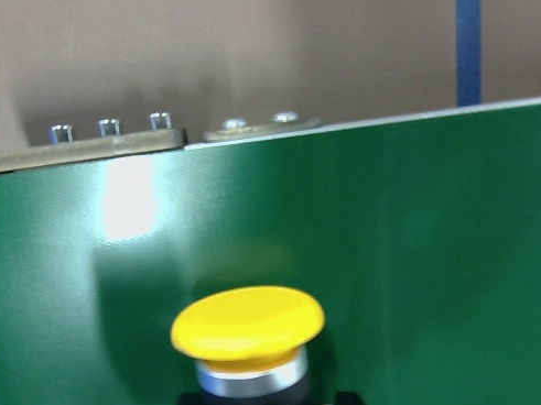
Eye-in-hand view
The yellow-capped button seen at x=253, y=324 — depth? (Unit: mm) about 135 mm
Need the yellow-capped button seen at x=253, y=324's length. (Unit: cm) about 4.1 cm
